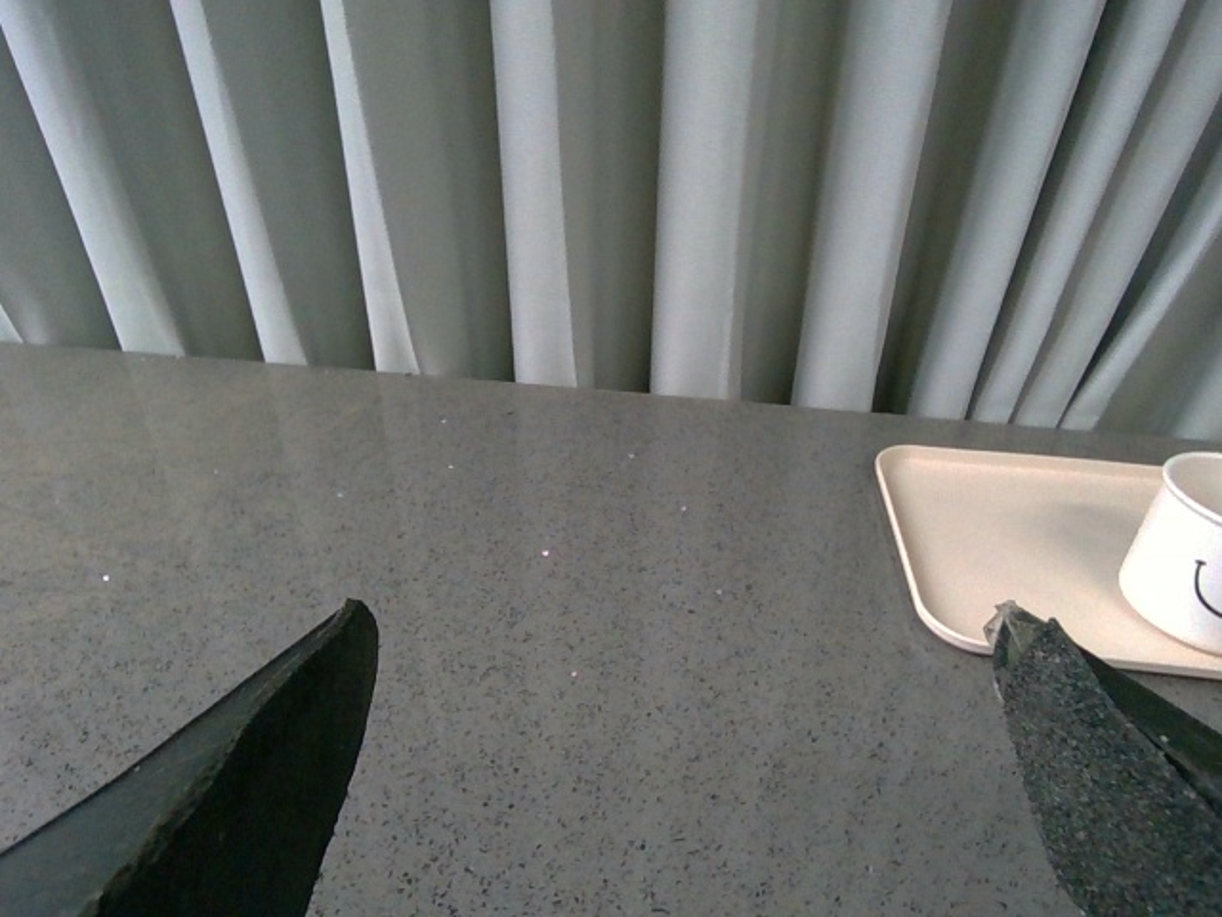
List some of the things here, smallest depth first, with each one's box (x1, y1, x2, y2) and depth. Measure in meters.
1. white mug: [1119, 453, 1222, 653]; 0.405 m
2. beige tray: [876, 445, 1222, 680]; 0.523 m
3. gray curtain: [0, 0, 1222, 437]; 0.595 m

